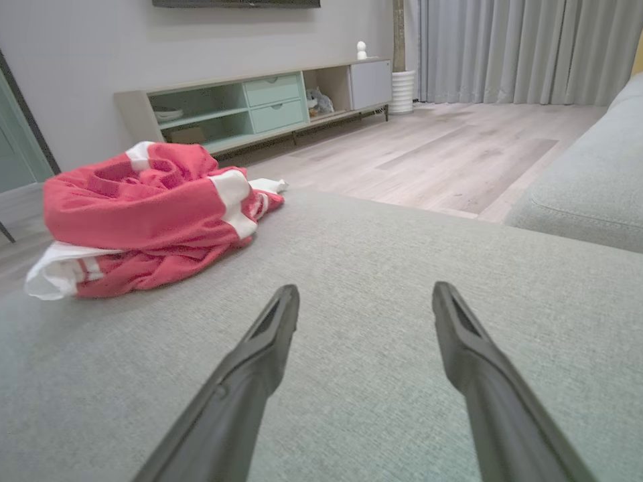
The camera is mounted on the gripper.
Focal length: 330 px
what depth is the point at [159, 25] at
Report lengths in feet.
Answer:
It's about 6.5 ft away.
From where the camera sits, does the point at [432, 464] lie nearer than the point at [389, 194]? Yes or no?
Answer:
yes
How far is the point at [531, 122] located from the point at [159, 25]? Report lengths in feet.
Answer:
roughly 8.1 ft
